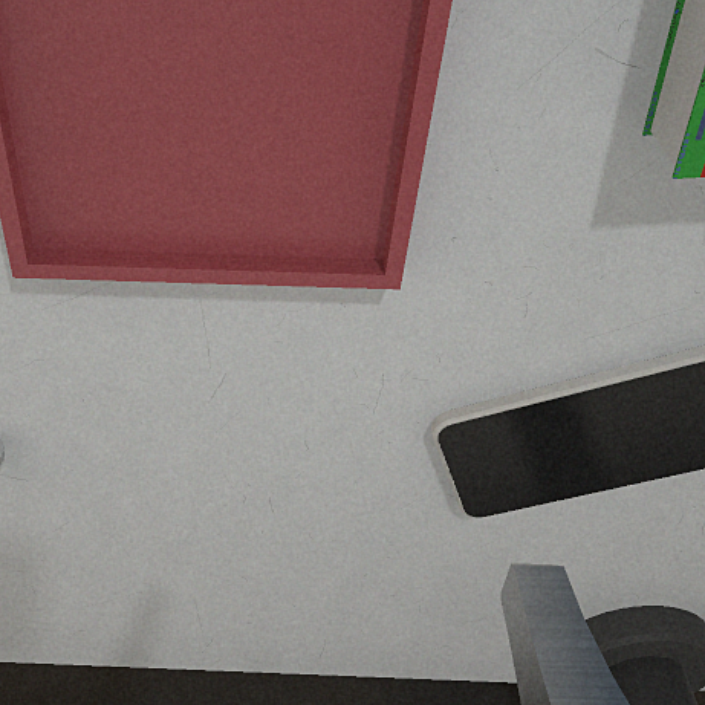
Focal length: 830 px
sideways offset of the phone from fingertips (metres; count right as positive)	0.164
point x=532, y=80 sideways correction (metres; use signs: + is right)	0.091
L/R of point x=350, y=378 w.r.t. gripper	right
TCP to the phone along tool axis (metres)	0.186
